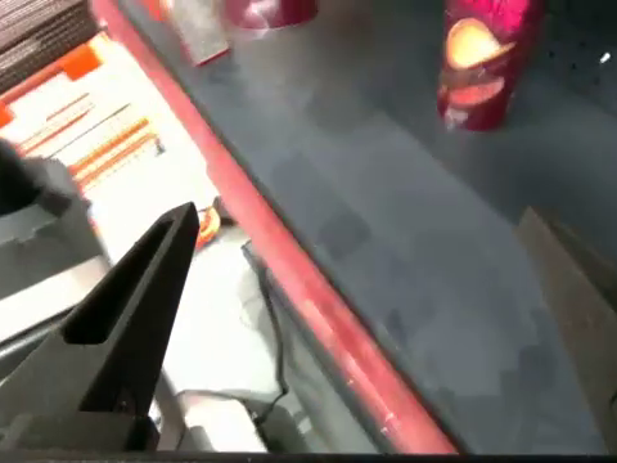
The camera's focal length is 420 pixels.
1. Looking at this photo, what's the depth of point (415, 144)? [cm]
38.7 cm
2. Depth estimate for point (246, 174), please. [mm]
405 mm
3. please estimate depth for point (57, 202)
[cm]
53.9 cm
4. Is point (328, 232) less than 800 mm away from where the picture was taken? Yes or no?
yes
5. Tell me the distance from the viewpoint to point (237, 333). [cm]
128.3 cm
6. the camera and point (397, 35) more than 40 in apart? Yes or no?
no
